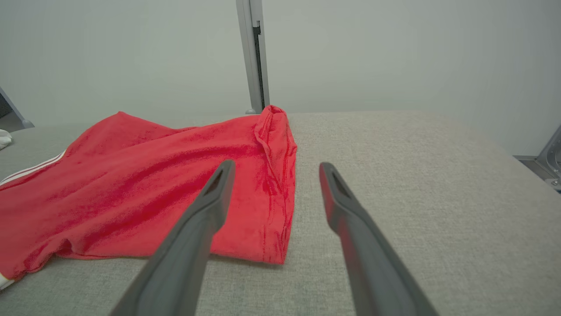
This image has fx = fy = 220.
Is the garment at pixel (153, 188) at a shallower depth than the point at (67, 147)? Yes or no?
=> Yes.
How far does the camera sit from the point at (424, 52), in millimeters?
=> About 581mm.
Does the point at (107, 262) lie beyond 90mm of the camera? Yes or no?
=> Yes.
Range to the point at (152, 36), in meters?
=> The depth is 0.610m.
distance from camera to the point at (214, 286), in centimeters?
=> 17.1cm, roughly.
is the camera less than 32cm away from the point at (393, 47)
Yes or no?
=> No.
